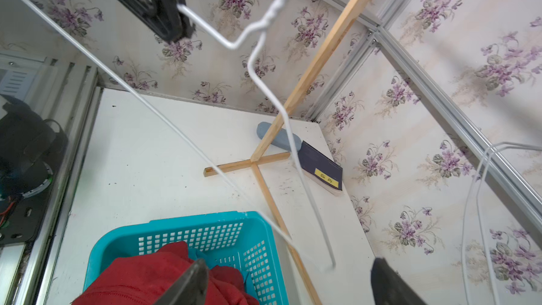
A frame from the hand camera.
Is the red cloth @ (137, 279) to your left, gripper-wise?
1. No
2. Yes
2
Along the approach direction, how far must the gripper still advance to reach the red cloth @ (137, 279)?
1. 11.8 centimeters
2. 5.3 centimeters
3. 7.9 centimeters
3
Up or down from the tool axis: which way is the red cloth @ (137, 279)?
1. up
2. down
2
